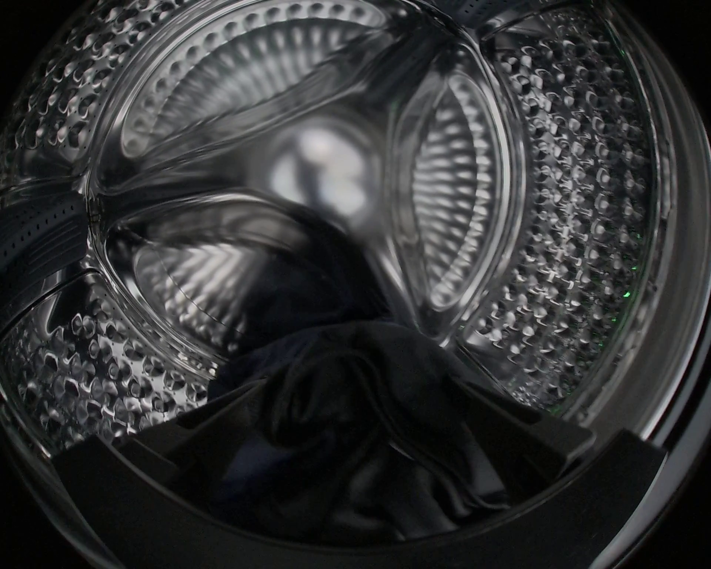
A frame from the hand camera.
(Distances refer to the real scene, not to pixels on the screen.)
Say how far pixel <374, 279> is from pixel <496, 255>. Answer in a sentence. In the real scene, pixel <374, 279> and pixel <496, 255> are separated by 180 millimetres, point to point.
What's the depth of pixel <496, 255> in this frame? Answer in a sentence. The estimated depth of pixel <496, 255> from the camera is 219 millimetres.
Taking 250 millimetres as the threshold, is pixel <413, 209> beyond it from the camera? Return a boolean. False
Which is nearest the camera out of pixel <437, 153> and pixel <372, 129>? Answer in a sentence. Out of pixel <437, 153> and pixel <372, 129>, closest to the camera is pixel <372, 129>.
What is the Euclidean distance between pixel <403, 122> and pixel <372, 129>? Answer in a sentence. distance from pixel <403, 122> to pixel <372, 129> is roughly 30 millimetres
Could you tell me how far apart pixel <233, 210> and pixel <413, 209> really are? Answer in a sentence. Measured point to point, pixel <233, 210> and pixel <413, 209> are 147 millimetres apart.
